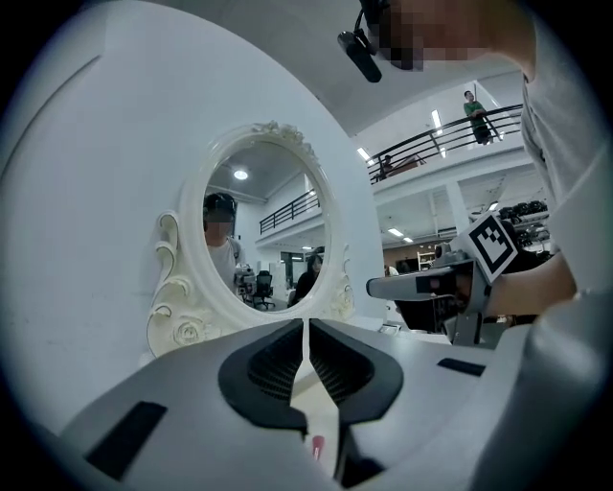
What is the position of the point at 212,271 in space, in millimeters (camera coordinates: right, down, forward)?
(-190, 51, 264)

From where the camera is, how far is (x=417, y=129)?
9.323ft

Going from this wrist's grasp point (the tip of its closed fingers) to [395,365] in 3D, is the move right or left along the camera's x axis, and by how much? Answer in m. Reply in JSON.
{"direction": "right", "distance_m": 0.030}

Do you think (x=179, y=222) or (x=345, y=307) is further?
(x=345, y=307)

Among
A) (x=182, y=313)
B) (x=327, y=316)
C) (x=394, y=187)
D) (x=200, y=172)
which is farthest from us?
(x=394, y=187)

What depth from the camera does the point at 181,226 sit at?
228 millimetres

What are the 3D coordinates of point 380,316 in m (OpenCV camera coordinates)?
(0.510, 0.473, 0.850)

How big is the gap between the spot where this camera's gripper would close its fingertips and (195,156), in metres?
0.41

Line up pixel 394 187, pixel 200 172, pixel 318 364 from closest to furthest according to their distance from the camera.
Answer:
pixel 318 364 < pixel 200 172 < pixel 394 187

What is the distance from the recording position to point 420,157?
237.8cm

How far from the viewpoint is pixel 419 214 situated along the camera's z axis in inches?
127.95

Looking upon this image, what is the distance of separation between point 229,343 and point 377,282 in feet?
0.56

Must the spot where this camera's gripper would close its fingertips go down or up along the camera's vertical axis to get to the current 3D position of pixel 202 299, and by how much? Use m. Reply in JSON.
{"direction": "down", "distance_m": 0.050}

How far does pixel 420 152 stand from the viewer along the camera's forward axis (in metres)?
2.32

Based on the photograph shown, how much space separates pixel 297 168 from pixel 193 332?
0.61m

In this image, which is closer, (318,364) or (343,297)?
(318,364)

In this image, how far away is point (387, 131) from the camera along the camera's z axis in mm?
3223

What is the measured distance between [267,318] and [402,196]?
124.84 inches

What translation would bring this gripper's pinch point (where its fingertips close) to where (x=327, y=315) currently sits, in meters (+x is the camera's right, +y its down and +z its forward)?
(0.070, 0.192, 0.368)

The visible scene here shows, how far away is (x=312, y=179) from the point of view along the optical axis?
581mm

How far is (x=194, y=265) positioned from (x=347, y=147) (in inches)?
45.93

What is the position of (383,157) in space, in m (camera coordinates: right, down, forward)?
(1.939, -2.196, 2.970)

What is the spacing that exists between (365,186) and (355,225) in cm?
47.3

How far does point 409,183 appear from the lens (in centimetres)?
232.0

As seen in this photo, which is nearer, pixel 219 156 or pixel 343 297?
pixel 219 156

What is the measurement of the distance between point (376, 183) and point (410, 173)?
0.75 metres

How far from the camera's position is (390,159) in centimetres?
283.4
